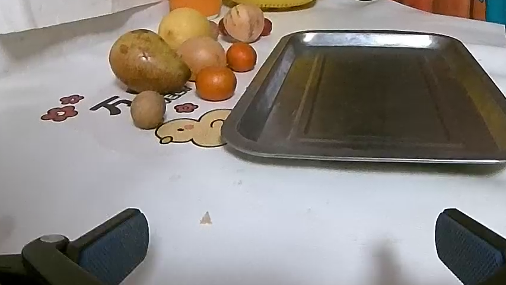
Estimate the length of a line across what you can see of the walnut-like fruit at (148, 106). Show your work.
Actual span ~ 2.7 cm
Endpoints: (148, 91), (148, 129)
Span in pixels = 129 - 91 = 38 px
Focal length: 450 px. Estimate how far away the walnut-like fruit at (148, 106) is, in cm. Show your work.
Distance from the camera = focal length * actual span / span in pixels = 450 * 2.7 / 38 = 32.0 cm
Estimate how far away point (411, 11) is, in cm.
74.0
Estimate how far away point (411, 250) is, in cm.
19.8
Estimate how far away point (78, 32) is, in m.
0.489
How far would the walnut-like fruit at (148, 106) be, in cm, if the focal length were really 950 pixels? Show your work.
Distance from the camera = focal length * actual span / span in pixels = 950 * 2.7 / 38 = 67.5 cm
